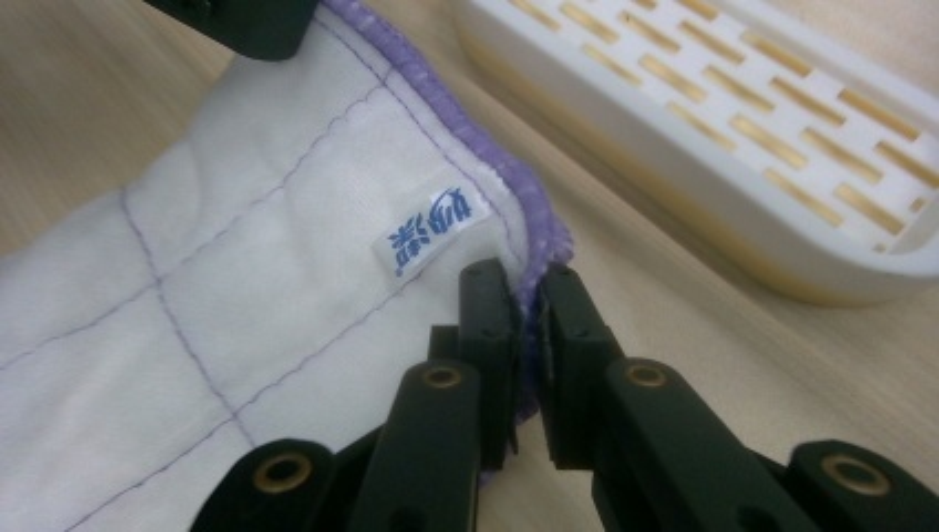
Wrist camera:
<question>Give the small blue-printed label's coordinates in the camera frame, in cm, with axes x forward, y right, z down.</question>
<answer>[10.0, -0.3, -1.2]</answer>
